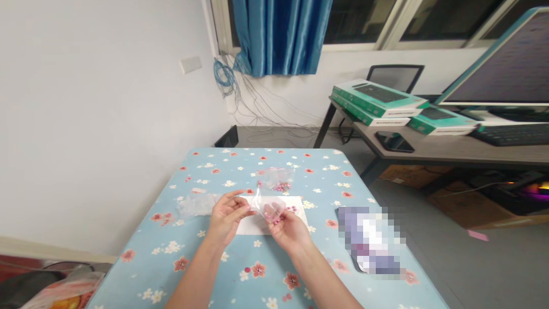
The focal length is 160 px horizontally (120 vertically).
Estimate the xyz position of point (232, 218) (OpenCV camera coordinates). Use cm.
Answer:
(-7.6, 15.1, 26.4)

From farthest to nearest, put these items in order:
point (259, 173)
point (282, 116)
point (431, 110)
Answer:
point (282, 116) > point (431, 110) > point (259, 173)

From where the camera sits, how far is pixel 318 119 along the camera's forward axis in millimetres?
2317

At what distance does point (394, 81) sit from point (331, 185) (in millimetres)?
1900

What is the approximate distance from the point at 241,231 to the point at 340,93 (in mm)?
1066

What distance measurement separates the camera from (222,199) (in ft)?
1.00

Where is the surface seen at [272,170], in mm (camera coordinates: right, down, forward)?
(-13, 71, 528)

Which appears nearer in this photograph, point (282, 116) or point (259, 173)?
point (259, 173)

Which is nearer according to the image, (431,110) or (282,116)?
(431,110)

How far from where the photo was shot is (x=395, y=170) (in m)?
1.37

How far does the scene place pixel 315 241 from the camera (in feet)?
1.15

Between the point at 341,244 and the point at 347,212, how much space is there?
0.10 metres

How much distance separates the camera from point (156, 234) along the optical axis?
31.7cm

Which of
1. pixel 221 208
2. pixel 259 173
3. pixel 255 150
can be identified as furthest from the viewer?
pixel 255 150

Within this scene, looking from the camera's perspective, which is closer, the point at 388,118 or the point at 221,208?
the point at 221,208

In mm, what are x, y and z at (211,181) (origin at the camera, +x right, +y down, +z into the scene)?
(-201, 114, 479)

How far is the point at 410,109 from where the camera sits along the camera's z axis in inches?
28.56

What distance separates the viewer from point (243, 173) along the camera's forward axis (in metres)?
0.52

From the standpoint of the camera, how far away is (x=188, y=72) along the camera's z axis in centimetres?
100.7

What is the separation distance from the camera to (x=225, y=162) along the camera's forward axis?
56.4cm

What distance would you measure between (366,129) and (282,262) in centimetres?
68.7

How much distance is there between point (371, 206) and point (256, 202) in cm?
32.8

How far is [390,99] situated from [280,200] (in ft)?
2.48
